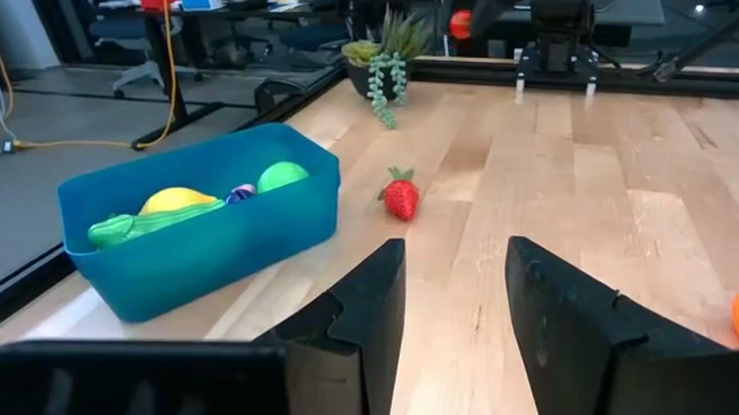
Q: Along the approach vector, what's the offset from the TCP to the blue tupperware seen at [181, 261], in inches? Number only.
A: 6.1
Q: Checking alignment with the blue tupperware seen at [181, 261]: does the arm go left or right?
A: left
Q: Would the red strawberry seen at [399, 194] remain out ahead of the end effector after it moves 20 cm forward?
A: yes
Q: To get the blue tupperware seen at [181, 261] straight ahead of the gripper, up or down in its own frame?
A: down
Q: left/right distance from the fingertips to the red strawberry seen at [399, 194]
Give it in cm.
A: left: 2.1
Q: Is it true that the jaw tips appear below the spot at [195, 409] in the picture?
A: no
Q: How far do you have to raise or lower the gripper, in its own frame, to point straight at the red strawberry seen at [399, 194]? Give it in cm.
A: down: 8.2
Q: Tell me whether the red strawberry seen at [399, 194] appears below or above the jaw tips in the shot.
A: above
